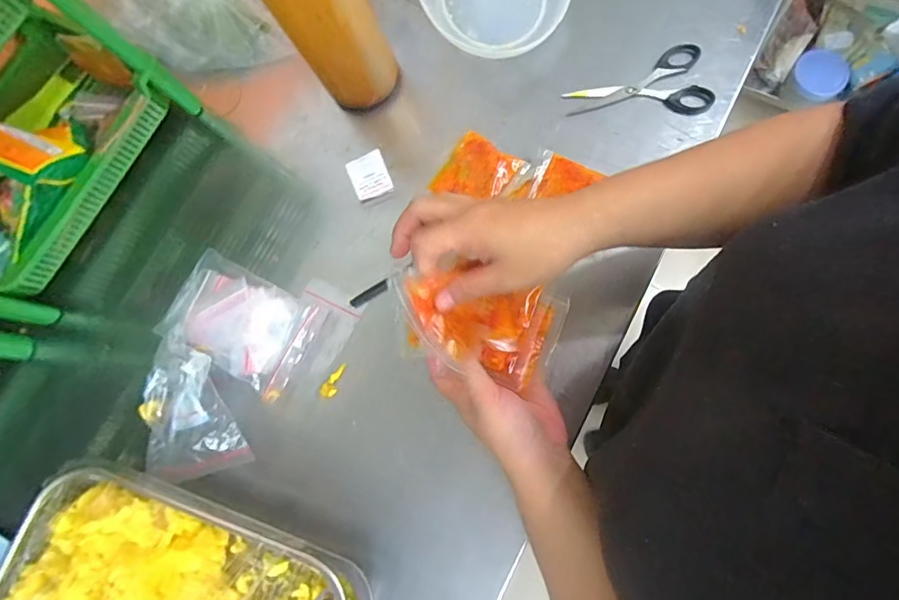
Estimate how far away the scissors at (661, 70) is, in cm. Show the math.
Edge pixels: (565, 99), (695, 44)
Actual size parallel to the image plane ≈ 15.2 cm
Size in the image = √((695 − 565)² + (99 − 44)²) = 141 px
Focal length ≈ 480 px
Depth = focal length × actual size ÷ size in the image = 480 × 15.2 ÷ 141 = 51.7 cm
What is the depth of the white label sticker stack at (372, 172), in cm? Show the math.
Edge pixels: (361, 156), (378, 197)
Actual size parallel to the image plane ≈ 4.7 cm
Size in the image = √((378 − 361)² + (197 − 156)²) = 44 px
Depth = focal length × actual size ÷ size in the image = 480 × 4.7 ÷ 44 = 51.3 cm
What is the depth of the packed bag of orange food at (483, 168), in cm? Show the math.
Edge pixels: (476, 132), (433, 193)
Actual size parallel to the image plane ≈ 7.8 cm
Size in the image = √((476 − 433)² + (193 − 132)²) = 75 px
Depth = focal length × actual size ÷ size in the image = 480 × 7.8 ÷ 75 = 49.9 cm
